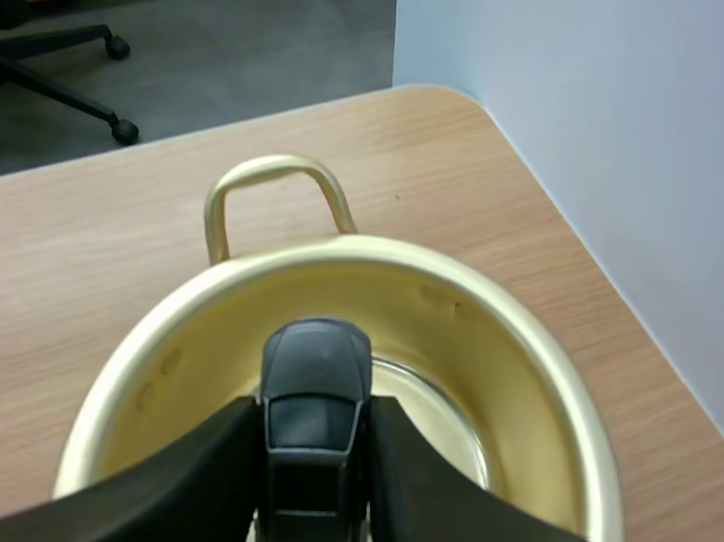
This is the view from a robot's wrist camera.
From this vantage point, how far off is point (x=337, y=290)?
~0.192 metres
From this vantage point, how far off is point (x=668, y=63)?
~0.188 metres
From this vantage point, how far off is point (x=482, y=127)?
~0.326 metres
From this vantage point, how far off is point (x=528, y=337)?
~0.162 metres
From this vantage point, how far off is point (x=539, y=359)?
~0.159 metres
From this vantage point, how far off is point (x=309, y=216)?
~0.284 metres
